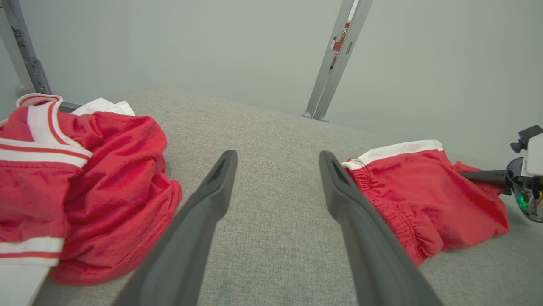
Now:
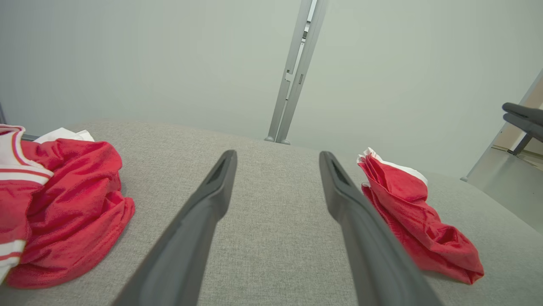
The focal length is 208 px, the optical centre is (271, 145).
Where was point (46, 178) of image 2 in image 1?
[84, 160]
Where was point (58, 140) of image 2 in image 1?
[96, 113]
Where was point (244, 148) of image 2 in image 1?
[290, 126]
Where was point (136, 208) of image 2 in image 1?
[183, 193]
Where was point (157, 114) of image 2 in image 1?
[192, 85]
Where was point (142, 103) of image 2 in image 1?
[177, 73]
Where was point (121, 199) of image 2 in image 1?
[168, 184]
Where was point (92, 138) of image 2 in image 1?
[132, 111]
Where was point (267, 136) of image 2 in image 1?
[305, 112]
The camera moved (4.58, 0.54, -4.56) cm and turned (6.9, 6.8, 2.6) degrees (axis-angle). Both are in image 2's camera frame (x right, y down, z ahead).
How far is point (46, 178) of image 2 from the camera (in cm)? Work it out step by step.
Same point in image 1: (84, 160)
Lens distortion: too large to triangulate
Depth by eye ≈ 18.1 cm
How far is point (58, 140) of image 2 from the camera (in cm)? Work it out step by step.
Same point in image 1: (96, 113)
Lens distortion: too large to triangulate
Depth by eye ≈ 20.9 cm
